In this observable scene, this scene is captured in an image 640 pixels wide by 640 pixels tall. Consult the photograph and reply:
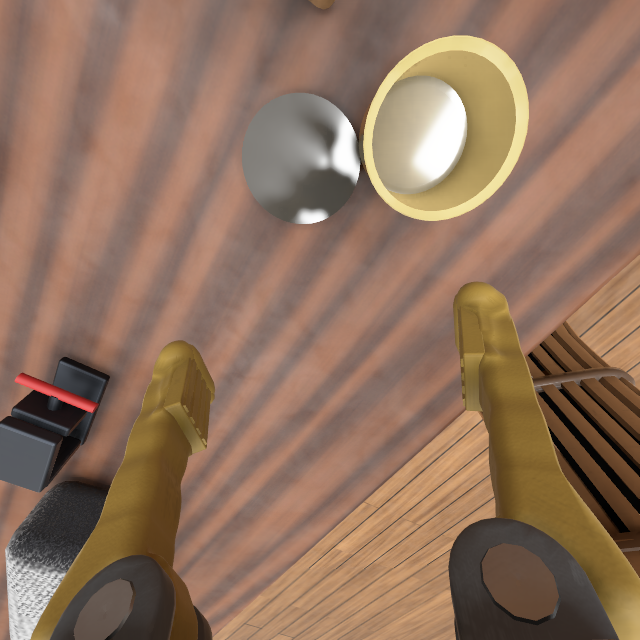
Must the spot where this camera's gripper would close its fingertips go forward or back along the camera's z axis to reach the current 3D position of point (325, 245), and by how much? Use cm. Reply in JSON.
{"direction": "forward", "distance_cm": 15.1}

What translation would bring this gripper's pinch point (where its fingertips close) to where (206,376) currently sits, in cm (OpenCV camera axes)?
(-4.8, 1.4, 0.1)

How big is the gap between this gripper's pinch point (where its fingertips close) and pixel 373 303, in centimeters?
18.4

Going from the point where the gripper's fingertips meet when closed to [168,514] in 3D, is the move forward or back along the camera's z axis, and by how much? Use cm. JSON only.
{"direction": "back", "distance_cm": 5.2}

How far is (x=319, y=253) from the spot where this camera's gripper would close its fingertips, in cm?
16.8

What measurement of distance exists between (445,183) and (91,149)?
0.270 metres

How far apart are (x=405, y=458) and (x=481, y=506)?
65.62 inches

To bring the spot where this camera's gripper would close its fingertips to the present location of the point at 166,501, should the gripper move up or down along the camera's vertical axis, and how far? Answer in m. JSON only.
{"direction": "down", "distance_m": 0.037}

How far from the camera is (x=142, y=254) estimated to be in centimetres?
29.4

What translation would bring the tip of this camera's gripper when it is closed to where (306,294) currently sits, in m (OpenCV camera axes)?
(-0.014, -0.033, 0.173)

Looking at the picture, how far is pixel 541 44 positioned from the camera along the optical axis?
218 mm

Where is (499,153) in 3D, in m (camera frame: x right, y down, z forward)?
(0.104, -0.096, 0.192)

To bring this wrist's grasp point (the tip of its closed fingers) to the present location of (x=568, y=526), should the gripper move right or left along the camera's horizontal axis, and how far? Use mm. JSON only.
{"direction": "right", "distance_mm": 37}

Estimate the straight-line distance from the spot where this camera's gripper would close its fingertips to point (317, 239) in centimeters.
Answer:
16.7

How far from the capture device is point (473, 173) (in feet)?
0.708

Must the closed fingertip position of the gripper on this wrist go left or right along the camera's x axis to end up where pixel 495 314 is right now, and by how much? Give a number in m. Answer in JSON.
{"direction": "right", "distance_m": 0.054}

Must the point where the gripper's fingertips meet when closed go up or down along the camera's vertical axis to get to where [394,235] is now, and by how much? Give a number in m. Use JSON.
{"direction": "up", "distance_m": 0.080}

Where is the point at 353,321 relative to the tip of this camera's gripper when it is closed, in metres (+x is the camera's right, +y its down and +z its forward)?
(0.031, -0.008, 0.185)

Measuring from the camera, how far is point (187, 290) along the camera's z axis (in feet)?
1.016

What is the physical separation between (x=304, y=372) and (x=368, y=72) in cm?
26.2
